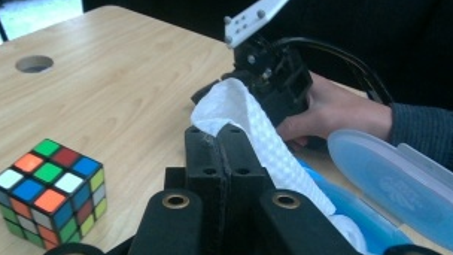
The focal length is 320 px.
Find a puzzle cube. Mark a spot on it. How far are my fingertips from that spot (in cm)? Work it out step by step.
Where the fingertips would meet: at (196, 124), depth ≈ 10.8 cm
Puzzle cube: at (48, 190), depth ≈ 22.0 cm
Ahead = object depth - fingertip depth = 22.0 - 10.8 = 11.2 cm
Right of the fingertips ≈ -9.6 cm
Down from the fingertips ≈ 3.9 cm
Straight-line distance = √(ahead² + right² + down²) = √(11.2² + (-9.6)² + 3.9²) = 15.3 cm
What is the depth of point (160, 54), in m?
0.498
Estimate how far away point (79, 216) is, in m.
0.238
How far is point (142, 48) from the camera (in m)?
0.507
